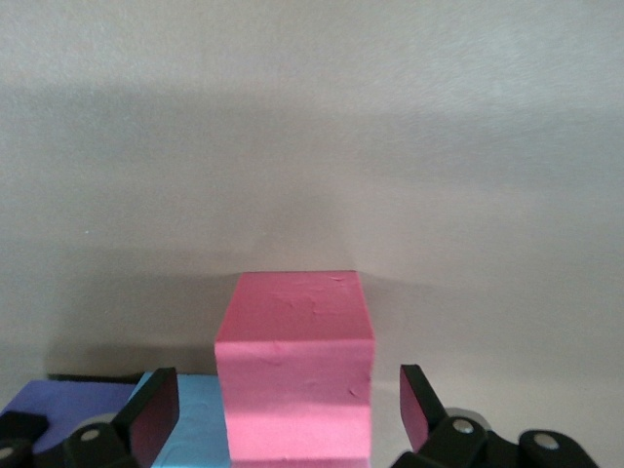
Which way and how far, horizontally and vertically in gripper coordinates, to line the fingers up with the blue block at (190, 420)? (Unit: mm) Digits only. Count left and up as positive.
[49, -32]
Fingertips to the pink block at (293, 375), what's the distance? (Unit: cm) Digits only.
3
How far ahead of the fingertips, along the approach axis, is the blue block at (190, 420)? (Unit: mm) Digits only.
15
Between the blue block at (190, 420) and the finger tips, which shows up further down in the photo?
the blue block at (190, 420)
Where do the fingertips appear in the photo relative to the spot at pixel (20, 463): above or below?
above
